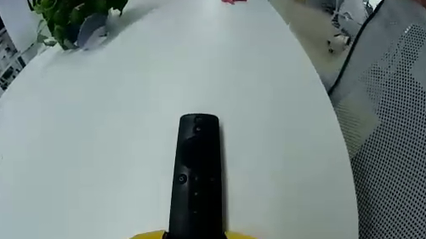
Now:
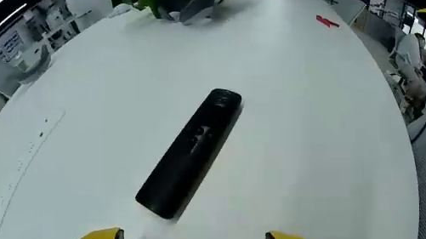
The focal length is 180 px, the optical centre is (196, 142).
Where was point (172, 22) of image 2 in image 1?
[78, 50]
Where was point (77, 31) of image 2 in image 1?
[23, 67]
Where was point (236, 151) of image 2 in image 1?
[84, 162]
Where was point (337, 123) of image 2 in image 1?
[190, 106]
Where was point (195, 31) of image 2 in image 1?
[90, 54]
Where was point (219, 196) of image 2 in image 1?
[71, 201]
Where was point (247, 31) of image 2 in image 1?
[132, 39]
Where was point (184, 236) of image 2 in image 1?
[55, 234]
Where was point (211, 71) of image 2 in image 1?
[85, 93]
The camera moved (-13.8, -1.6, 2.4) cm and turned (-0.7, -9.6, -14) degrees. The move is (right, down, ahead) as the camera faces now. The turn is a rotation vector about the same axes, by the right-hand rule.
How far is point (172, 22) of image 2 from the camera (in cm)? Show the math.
Match in image 1: (78, 50)
Lens distortion: too large to triangulate
Estimated depth ≈ 40.9 cm
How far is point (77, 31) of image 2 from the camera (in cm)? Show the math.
Match in image 1: (23, 67)
Lens distortion: too large to triangulate
Estimated depth ≈ 190.0 cm
